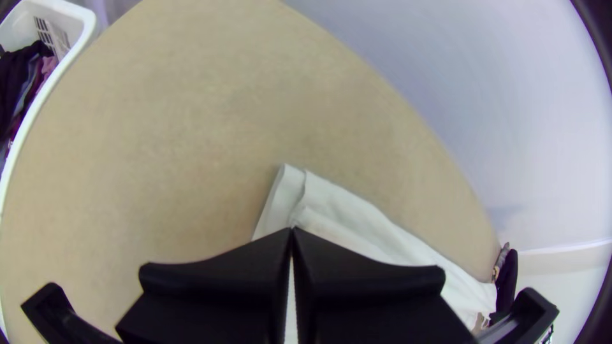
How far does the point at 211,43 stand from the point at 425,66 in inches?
11.95

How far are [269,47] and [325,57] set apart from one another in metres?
0.062

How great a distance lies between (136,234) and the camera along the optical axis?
0.118 metres

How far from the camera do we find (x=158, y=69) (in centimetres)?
13.7

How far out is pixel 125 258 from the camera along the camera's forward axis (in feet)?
0.367

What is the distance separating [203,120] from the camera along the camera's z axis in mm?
148

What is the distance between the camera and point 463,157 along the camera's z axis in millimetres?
383

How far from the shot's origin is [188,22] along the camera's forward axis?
0.492 feet

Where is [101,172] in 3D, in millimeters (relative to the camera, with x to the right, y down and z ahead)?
(-133, -2, 112)

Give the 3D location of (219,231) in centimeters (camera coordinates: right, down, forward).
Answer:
(-4.9, 3.8, 14.3)

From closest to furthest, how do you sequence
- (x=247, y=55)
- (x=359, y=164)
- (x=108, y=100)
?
1. (x=108, y=100)
2. (x=247, y=55)
3. (x=359, y=164)

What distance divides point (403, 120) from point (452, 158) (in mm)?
151

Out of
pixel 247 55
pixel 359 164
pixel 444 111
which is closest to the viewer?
pixel 247 55

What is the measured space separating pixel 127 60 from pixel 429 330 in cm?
22.7

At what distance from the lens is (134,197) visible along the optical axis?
0.121m

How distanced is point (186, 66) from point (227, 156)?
0.084m

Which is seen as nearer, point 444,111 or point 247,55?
point 247,55

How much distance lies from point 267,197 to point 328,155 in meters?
0.066

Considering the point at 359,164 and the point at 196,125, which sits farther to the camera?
the point at 359,164

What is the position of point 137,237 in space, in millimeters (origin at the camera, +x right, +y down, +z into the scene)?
(-104, 41, 118)

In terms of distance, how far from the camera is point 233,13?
0.170 metres

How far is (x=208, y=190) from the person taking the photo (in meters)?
0.144

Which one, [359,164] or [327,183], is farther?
[359,164]
